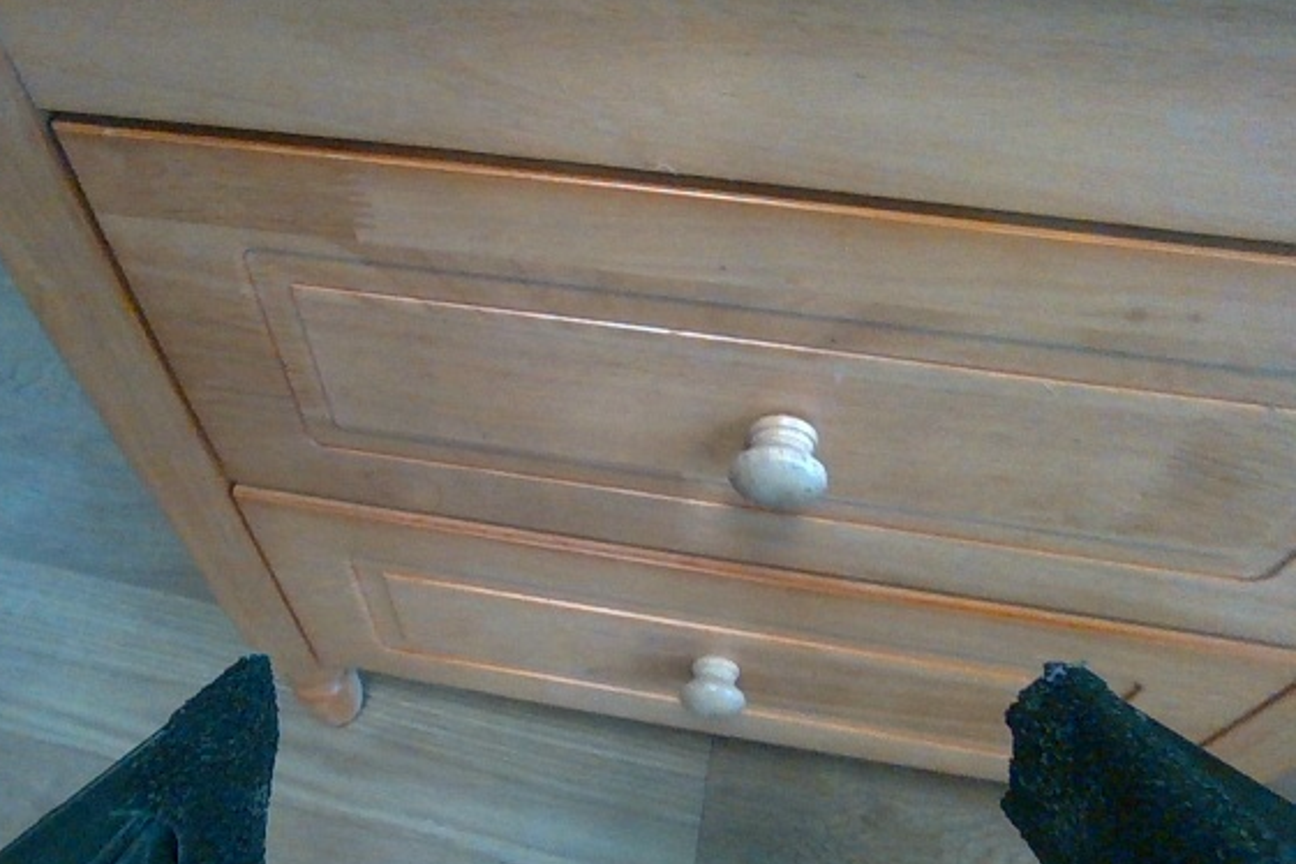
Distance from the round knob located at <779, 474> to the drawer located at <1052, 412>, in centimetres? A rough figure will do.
7 cm or so.

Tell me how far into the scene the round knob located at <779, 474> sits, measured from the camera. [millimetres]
It's about 235 mm away.

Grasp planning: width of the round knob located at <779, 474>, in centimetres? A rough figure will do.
About 2 cm across.

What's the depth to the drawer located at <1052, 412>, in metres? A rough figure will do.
0.23 m, roughly.

